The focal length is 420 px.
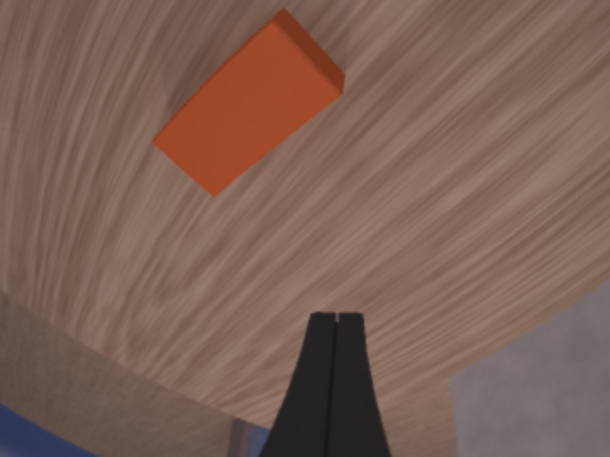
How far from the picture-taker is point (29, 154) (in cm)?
20.8

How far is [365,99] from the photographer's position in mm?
164

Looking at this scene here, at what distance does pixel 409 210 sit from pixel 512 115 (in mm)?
68

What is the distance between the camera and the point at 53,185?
221mm

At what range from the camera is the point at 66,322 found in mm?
324

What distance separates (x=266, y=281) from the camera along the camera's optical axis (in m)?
0.246

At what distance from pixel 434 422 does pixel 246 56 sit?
2.130 metres

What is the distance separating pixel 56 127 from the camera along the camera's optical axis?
194 millimetres

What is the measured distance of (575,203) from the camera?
7.23 inches

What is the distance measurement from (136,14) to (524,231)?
0.214 m

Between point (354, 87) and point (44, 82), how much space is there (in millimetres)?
155

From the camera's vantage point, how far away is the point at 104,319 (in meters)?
0.307

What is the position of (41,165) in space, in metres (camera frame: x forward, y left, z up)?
(0.212, 0.156, 0.032)

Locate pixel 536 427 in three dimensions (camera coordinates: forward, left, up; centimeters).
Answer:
(45.7, -29.2, -27.7)

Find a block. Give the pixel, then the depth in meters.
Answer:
(251,104), 0.148 meters
